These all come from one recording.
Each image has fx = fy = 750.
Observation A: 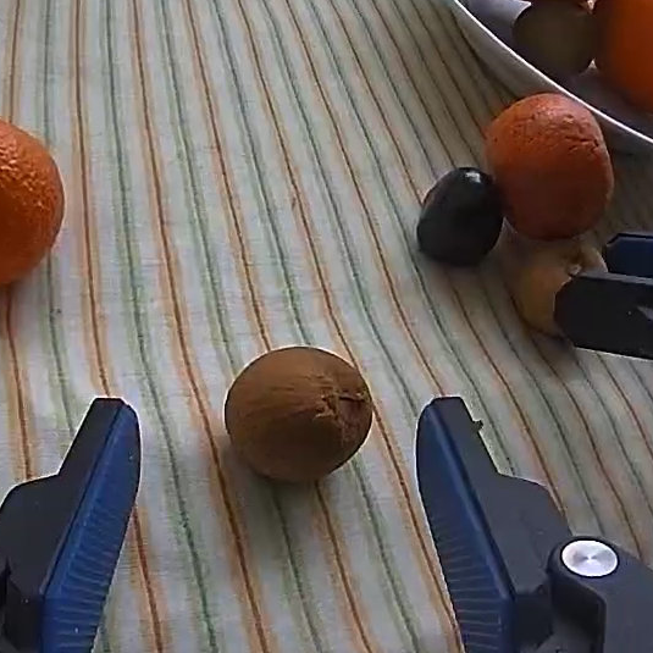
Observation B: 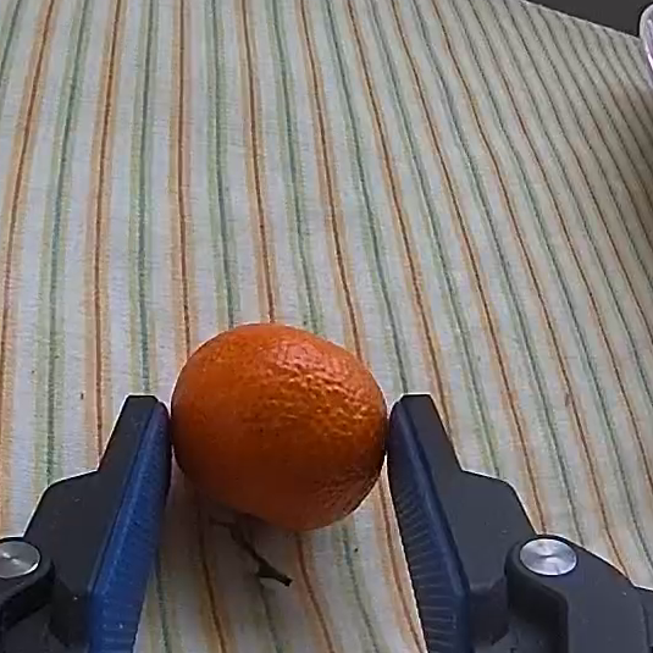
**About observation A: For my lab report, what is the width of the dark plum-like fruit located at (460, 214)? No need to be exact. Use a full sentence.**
The breadth of the dark plum-like fruit located at (460, 214) is about 22 millimetres.

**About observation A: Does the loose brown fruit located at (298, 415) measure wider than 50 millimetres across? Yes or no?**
no

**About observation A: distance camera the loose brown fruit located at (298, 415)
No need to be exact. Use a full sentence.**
The estimated depth of the loose brown fruit located at (298, 415) from the camera is 125 millimetres.

